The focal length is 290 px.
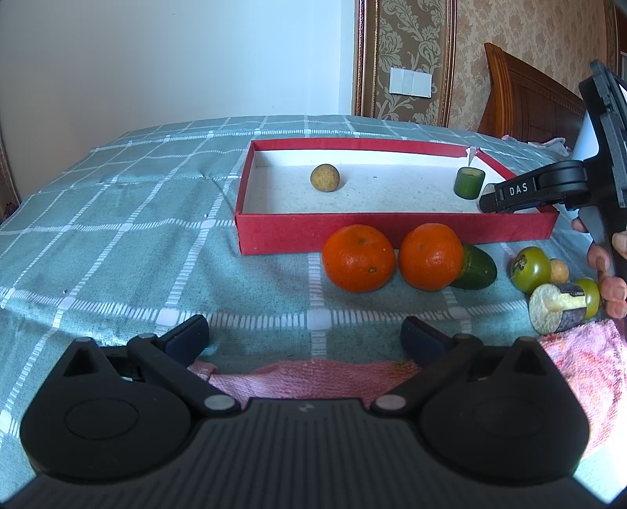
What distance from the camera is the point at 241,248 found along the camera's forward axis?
201 millimetres

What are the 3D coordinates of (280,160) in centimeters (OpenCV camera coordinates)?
(-3.0, -10.5, 34.4)

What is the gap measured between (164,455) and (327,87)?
97.4 cm

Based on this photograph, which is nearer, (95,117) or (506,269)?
(506,269)

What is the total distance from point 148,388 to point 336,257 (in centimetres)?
12.6

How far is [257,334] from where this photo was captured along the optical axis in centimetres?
15.1

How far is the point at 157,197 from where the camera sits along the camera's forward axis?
0.28m

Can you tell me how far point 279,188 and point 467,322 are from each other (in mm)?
214

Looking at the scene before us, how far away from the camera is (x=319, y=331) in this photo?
0.15 meters

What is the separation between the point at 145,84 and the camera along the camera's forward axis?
670mm

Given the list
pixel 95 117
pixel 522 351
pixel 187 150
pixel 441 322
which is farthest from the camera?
pixel 95 117

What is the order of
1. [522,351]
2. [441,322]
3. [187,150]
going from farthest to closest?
[187,150] > [441,322] > [522,351]

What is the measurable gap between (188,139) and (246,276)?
0.40 metres

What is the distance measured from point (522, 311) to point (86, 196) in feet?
1.52

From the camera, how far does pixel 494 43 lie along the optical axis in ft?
2.69

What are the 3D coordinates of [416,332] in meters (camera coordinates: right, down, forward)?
(0.049, 0.037, 0.118)

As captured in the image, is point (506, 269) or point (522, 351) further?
point (506, 269)

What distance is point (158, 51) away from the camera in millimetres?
625

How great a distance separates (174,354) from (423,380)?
90 mm

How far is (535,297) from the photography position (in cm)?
14.7

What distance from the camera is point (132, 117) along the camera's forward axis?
2.327 feet

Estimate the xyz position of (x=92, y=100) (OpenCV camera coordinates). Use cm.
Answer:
(-64.9, -44.7, 63.0)
